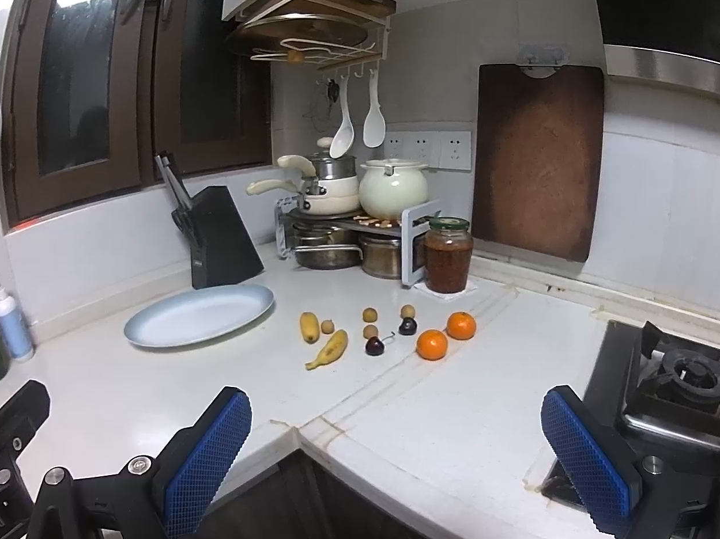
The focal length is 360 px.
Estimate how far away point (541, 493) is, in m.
0.287
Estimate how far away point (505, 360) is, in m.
0.511
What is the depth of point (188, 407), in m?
0.394
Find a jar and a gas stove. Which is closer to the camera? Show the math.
Jar: at (449, 243), depth ≈ 69.4 cm
Gas stove: at (654, 378), depth ≈ 34.4 cm
Comparison: 34.4 < 69.4
Closer to the camera: gas stove
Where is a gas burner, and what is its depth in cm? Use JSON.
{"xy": [686, 394], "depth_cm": 33.1}
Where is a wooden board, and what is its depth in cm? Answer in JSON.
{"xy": [539, 129], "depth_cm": 61.9}
